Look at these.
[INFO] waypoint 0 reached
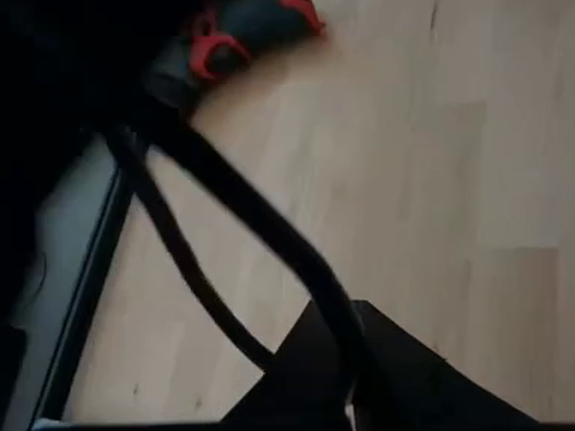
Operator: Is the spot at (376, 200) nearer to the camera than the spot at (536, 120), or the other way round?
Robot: The spot at (536, 120)
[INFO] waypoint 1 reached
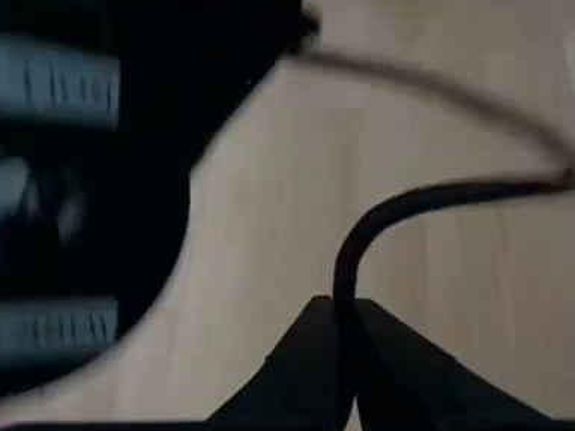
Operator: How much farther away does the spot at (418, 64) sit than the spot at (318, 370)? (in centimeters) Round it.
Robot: Around 28 centimetres
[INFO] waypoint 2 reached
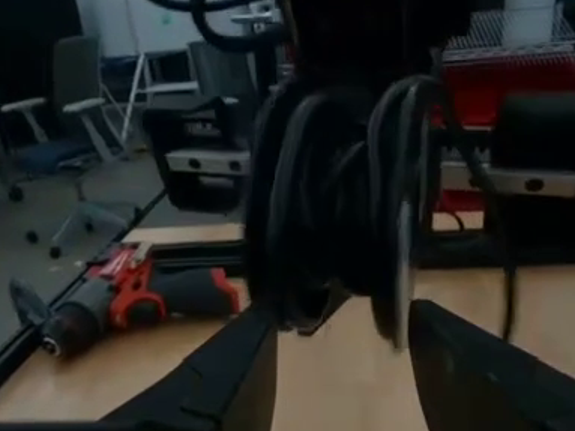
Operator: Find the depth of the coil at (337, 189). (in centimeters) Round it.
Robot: Around 12 centimetres
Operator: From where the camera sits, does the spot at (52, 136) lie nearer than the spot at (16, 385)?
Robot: No
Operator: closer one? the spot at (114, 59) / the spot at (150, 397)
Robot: The spot at (150, 397)
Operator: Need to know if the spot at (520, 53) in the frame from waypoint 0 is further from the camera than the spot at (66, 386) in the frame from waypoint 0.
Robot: No
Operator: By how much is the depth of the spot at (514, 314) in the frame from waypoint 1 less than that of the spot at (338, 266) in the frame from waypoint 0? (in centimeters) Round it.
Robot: 8 centimetres
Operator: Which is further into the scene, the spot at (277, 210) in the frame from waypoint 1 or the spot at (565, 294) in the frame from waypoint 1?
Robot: The spot at (277, 210) in the frame from waypoint 1
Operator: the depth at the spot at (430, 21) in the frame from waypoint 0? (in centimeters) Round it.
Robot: Around 36 centimetres
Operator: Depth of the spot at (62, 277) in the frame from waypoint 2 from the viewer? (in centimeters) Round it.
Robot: Around 259 centimetres
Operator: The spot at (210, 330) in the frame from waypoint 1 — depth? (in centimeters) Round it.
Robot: Around 33 centimetres
